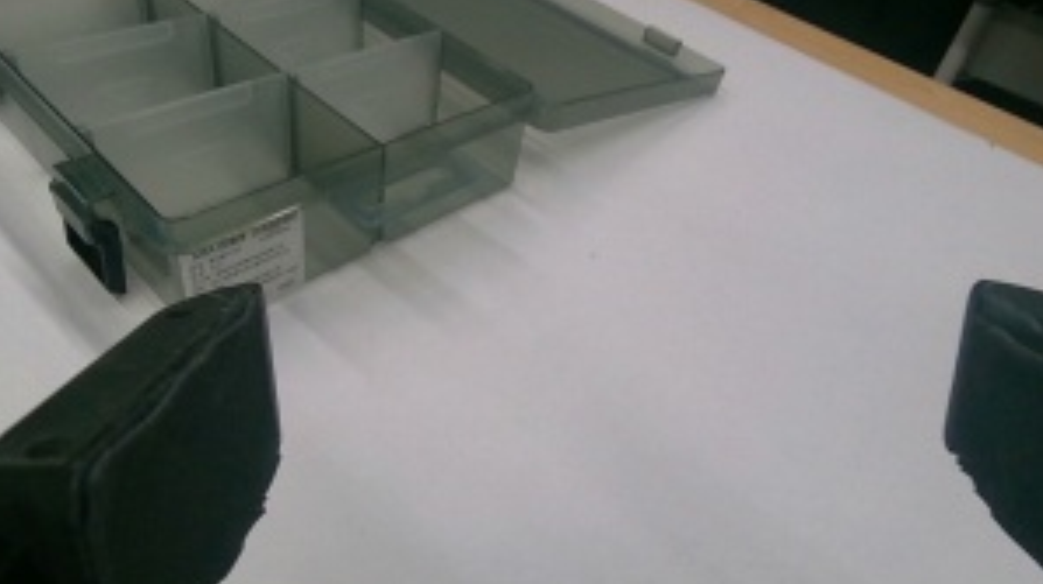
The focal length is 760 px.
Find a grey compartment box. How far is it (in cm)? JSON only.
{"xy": [278, 78], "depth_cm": 23.6}
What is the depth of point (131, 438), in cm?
6.2
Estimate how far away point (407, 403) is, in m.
0.204
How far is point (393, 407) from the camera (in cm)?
20.3
